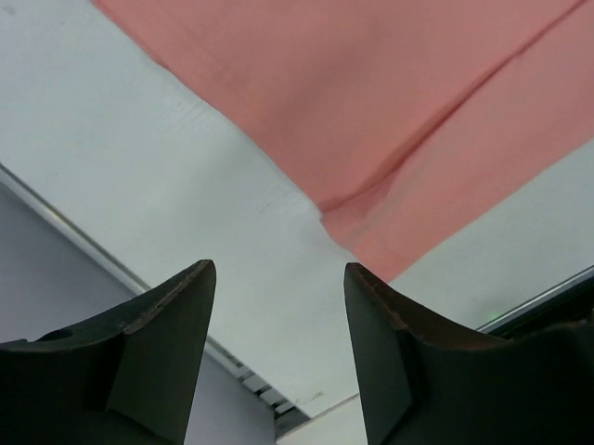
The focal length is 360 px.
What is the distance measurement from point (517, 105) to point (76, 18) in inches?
12.42

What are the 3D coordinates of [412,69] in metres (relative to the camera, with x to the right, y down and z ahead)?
(0.085, -0.113, 0.256)

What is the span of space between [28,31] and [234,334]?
0.298 meters

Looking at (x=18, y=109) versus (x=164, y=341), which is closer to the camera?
(x=164, y=341)

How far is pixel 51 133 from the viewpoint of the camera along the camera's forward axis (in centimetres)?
27.6

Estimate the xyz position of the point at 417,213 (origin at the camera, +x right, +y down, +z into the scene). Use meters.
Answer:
(0.103, -0.012, 0.302)

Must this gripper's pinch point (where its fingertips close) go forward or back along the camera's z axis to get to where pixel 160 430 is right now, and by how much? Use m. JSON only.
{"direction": "back", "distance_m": 0.058}

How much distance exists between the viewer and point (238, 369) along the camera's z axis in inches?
15.79

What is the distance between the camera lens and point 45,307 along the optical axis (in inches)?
11.57

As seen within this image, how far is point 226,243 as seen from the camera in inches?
12.62

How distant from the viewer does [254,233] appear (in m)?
0.316

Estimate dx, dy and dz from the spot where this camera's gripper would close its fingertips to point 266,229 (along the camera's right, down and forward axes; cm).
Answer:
(-1.7, -1.6, 16.5)

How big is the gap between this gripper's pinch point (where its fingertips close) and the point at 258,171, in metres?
0.156

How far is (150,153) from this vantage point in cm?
28.4

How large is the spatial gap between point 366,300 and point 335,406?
1.178ft

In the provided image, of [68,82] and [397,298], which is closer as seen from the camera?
[397,298]

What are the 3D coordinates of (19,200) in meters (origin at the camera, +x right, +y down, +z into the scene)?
(-0.231, -0.023, 0.303)

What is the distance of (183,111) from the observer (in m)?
0.270

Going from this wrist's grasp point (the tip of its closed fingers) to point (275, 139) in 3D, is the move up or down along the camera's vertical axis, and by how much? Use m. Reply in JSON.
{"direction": "up", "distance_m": 0.085}

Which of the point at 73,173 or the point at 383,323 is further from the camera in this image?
the point at 73,173

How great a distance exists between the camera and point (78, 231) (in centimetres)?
31.5

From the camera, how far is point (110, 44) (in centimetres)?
24.9

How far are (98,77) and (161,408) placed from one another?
251mm

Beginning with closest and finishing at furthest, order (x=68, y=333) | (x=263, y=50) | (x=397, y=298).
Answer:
(x=68, y=333)
(x=397, y=298)
(x=263, y=50)

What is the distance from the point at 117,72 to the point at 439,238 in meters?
0.285

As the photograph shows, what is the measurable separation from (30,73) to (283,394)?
380 mm

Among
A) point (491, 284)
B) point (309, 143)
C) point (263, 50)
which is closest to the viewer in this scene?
point (263, 50)
